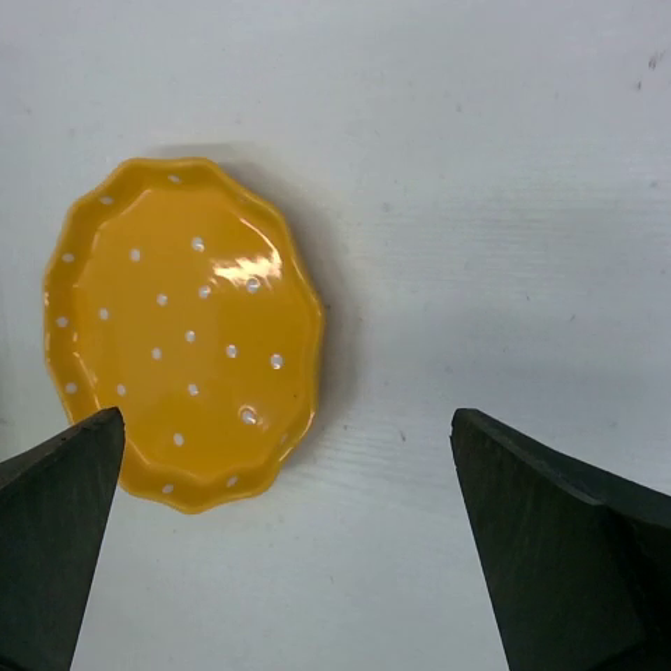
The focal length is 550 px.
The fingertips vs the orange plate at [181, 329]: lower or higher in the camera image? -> Lower.
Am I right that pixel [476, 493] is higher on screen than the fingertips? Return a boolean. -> False.
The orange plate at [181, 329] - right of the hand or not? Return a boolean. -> False
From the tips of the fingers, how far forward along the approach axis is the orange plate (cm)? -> 13.1 centimetres.
